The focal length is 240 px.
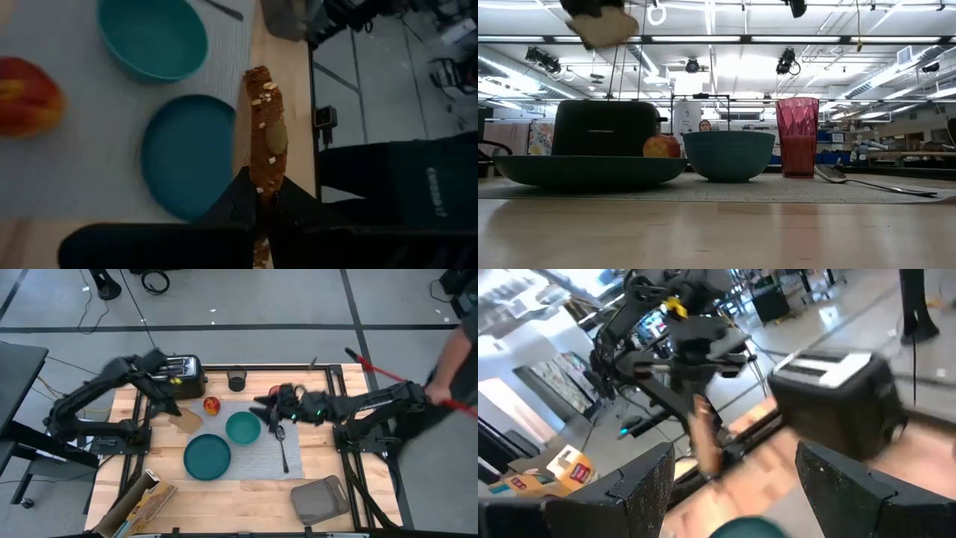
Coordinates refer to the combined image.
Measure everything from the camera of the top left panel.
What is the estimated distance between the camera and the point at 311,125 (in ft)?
1.930

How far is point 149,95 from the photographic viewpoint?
368 millimetres

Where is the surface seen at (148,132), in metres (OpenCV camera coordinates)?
(-0.131, -0.006, 0.345)

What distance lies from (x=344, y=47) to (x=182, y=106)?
2.715 m

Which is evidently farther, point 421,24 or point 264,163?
point 421,24

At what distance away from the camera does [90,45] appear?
1.096ft

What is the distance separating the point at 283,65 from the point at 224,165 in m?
0.308

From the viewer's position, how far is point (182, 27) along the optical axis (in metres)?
0.387

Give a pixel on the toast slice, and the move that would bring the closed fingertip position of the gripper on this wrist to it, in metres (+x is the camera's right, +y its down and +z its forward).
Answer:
[264, 145], offset (-0.001, -0.016, -0.019)

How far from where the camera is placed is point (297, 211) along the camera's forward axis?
66 mm

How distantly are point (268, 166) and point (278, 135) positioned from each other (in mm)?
12

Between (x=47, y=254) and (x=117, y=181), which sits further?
(x=117, y=181)

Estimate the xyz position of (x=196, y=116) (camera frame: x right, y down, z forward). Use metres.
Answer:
(-0.072, -0.034, 0.400)

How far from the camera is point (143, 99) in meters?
0.361

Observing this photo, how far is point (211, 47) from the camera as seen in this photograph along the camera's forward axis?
46.2cm

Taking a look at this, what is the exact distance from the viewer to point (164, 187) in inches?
13.23

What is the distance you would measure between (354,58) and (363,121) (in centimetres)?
75.5

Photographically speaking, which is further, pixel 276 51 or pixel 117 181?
pixel 276 51
